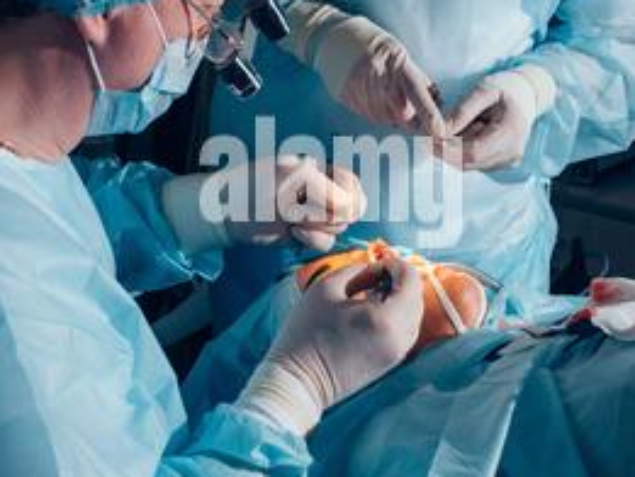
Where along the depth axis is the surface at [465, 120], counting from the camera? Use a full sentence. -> The surface at [465, 120] is at a depth of 2.11 m.
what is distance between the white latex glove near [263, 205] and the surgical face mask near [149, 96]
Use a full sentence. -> A straight line from the white latex glove near [263, 205] to the surgical face mask near [149, 96] would be 0.24 m long.
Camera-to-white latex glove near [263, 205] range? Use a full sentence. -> The range from the camera to the white latex glove near [263, 205] is 2.05 m.
